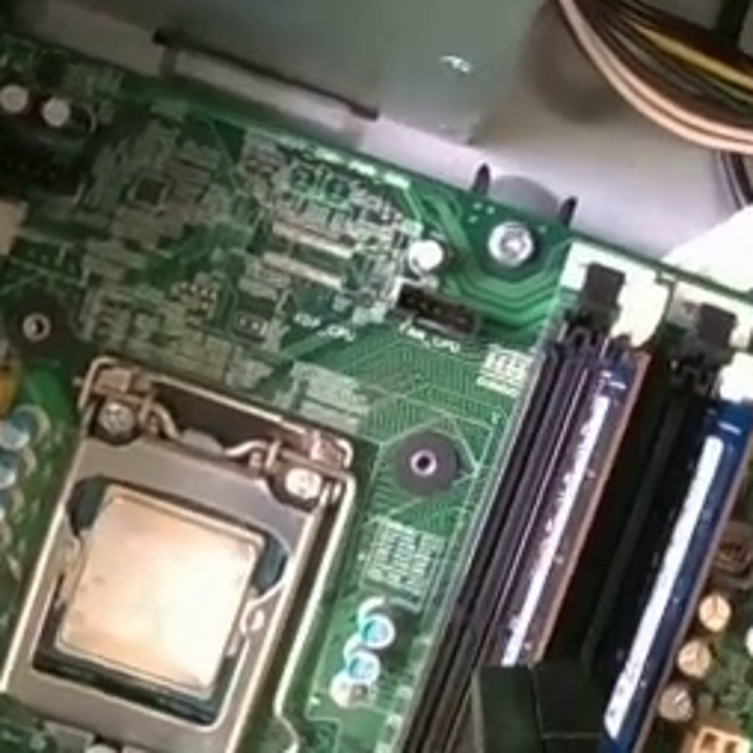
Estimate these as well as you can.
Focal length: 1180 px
Q1. depth of the processor socket at (194, 538)
(1) 0.38 metres
(2) 0.21 metres
(3) 0.12 metres
A1. (2)

Q2. To grasp the processor socket at (194, 538), what opening width is needed?
(1) 0.03 metres
(2) 0.05 metres
A2. (2)

Q3. Tell me the distance from the camera to the motherboard.
(1) 0.21 metres
(2) 0.10 metres
A3. (1)

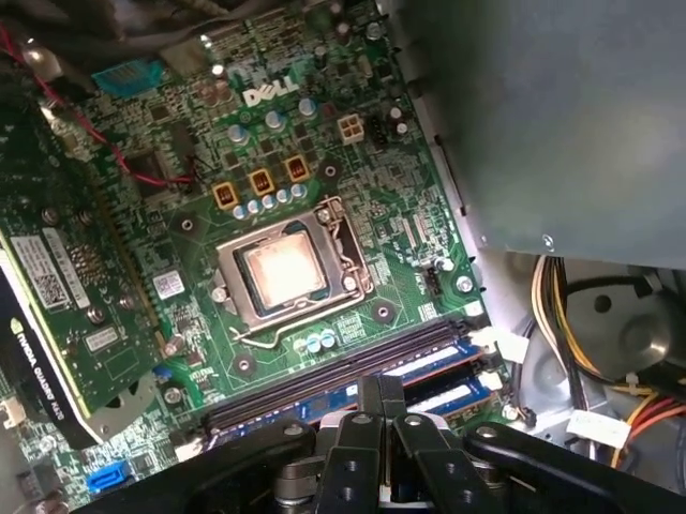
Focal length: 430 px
Q4. depth of the processor socket at (294, 272)
(1) 0.10 metres
(2) 0.21 metres
A4. (2)

Q5. Tell me the distance from the camera to the motherboard.
(1) 0.11 metres
(2) 0.21 metres
A5. (2)

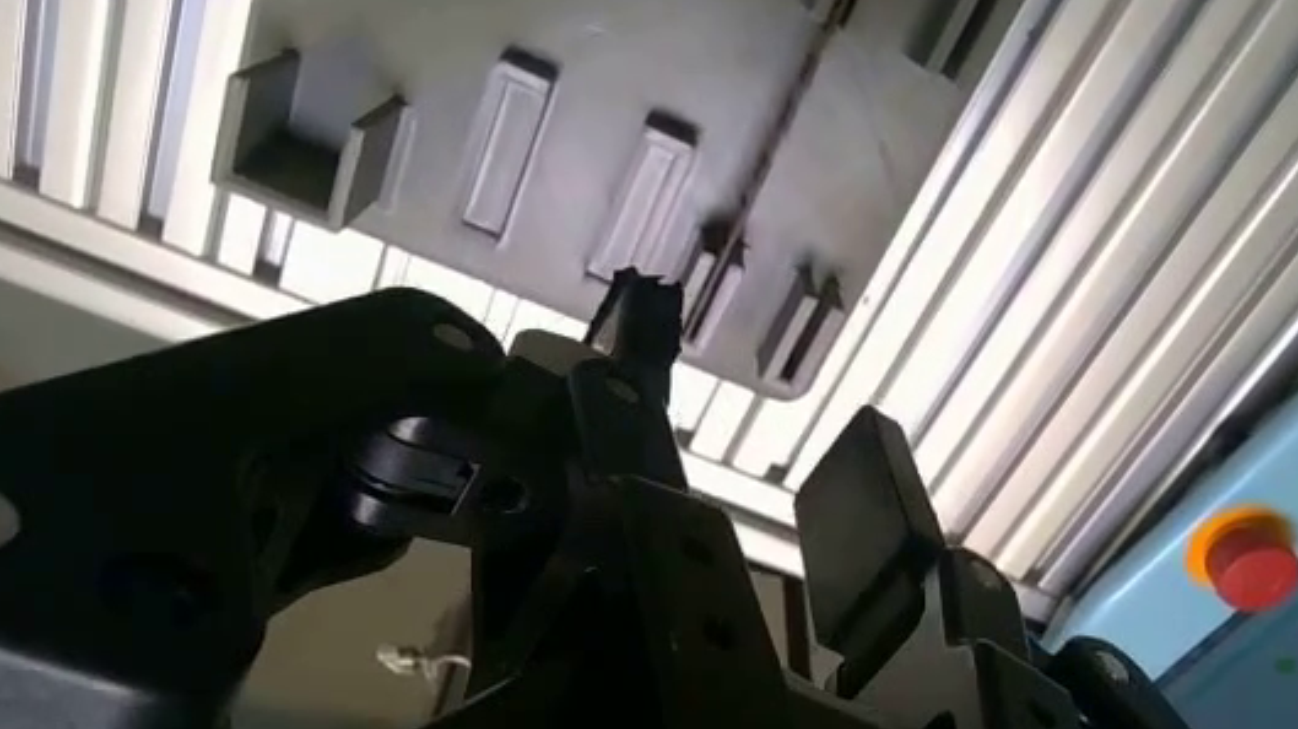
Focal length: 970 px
Q6. depth of the red button
(1) 0.33 metres
(2) 0.18 metres
A6. (1)

